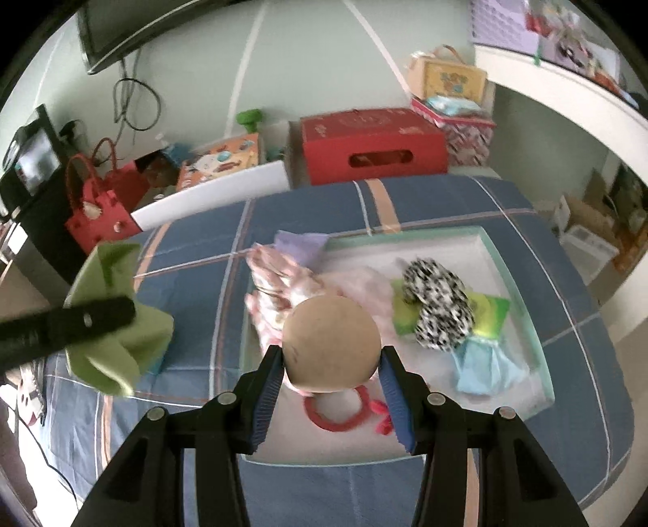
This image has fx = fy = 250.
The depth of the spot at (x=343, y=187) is 414 millimetres.
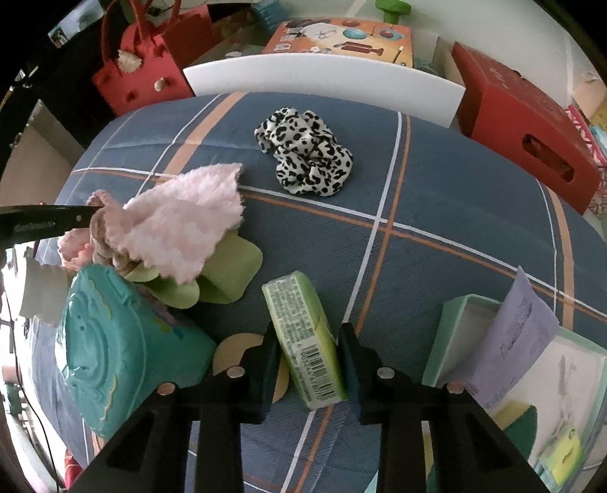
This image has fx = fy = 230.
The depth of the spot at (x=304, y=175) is 156 millimetres.
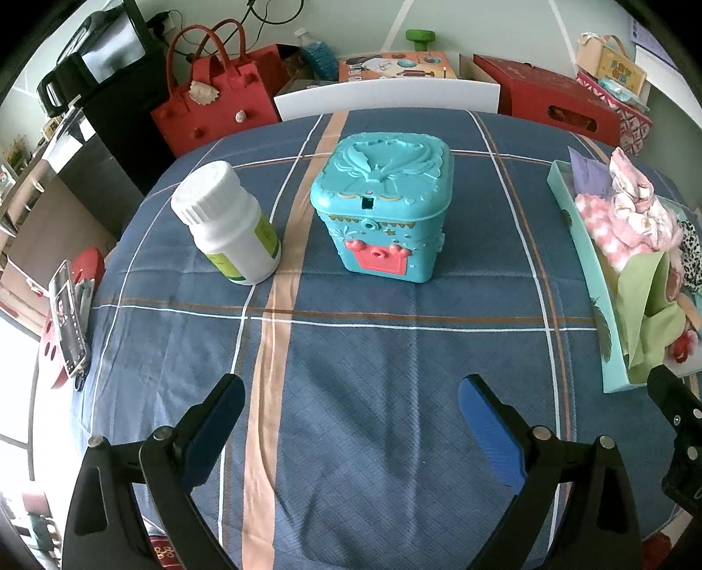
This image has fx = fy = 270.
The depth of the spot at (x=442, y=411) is 150 millimetres.
